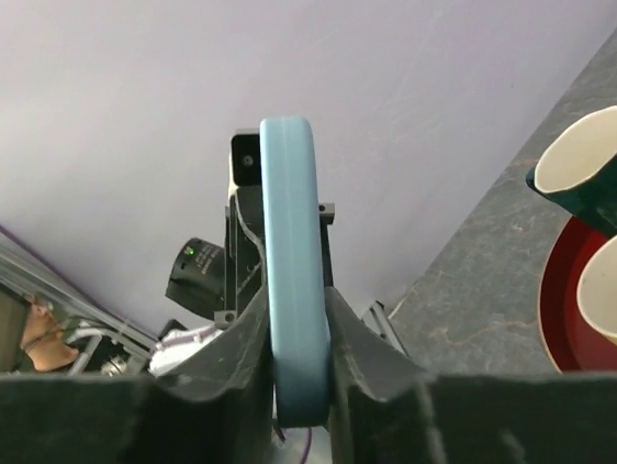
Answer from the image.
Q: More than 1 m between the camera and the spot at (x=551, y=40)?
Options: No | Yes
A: No
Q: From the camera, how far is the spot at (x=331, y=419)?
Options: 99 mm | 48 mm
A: 99 mm
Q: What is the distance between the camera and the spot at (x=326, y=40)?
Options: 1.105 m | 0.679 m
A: 0.679 m
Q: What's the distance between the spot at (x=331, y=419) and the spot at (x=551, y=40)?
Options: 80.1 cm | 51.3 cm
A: 80.1 cm
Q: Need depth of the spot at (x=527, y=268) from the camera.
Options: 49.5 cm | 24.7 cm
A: 49.5 cm
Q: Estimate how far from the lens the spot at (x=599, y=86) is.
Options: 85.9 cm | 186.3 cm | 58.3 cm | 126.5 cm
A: 58.3 cm
